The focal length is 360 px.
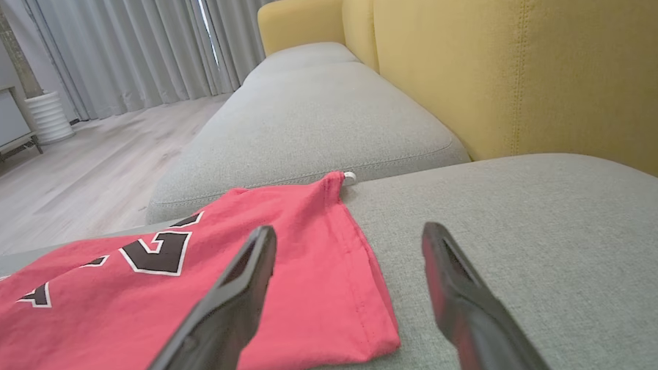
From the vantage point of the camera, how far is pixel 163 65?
11.371 feet

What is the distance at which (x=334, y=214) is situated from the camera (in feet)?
1.103

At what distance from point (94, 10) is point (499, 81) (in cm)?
377.8

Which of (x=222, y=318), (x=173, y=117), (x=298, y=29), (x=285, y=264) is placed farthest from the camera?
(x=173, y=117)

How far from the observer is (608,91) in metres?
0.488

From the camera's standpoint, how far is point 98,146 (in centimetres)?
249.8

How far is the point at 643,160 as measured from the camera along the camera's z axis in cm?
53.6

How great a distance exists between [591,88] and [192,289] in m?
0.554

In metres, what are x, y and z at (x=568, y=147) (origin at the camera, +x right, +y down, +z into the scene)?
(0.353, -0.056, 0.520)

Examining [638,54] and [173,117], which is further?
[173,117]

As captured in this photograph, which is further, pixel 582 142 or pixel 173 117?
pixel 173 117

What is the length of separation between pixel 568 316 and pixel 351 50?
6.831 feet

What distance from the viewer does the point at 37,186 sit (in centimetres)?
194.0

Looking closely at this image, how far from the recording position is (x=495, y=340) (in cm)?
6.7

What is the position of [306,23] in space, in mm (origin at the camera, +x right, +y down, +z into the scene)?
(-149, -1115, 2572)

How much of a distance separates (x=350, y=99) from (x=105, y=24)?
3.397 m

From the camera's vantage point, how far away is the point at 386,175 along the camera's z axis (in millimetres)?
574

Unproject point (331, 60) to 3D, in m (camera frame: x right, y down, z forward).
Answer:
(0.014, -0.536, 1.601)

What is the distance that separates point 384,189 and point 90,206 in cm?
156.7

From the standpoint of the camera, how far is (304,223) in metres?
0.321

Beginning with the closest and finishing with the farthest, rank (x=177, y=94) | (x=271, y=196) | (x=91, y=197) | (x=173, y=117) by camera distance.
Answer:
(x=271, y=196) → (x=91, y=197) → (x=173, y=117) → (x=177, y=94)

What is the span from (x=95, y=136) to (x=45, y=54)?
45.49 inches

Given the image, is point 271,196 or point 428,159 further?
point 428,159
